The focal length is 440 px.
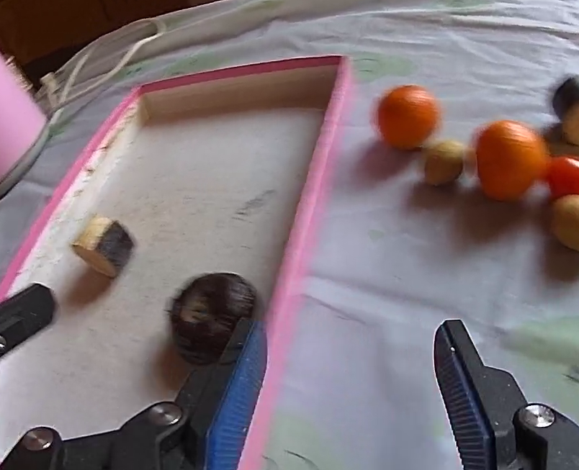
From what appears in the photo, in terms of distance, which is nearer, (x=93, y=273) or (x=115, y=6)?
(x=93, y=273)

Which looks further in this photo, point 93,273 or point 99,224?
point 93,273

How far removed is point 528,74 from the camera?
26.2 cm

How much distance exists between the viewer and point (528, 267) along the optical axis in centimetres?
18.0

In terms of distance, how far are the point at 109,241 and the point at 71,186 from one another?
0.294 feet

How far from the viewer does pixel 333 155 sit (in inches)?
9.96

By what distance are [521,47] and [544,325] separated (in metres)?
0.230

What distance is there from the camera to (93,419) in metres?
0.194

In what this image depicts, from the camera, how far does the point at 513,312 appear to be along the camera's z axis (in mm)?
169

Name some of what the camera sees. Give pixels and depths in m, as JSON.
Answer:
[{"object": "tomato", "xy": [574, 175], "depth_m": 0.178}]

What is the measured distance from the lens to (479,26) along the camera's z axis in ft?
1.027

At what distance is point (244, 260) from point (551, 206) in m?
0.161

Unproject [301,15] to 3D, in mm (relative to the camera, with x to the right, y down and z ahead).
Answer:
(7, -220, 407)

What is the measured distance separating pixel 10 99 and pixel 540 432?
51.2cm

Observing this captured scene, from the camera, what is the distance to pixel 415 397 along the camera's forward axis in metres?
0.161

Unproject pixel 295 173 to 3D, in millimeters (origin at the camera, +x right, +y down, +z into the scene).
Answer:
(3, -37, 263)

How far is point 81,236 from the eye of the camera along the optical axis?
0.238m

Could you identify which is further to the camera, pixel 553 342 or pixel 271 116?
pixel 271 116
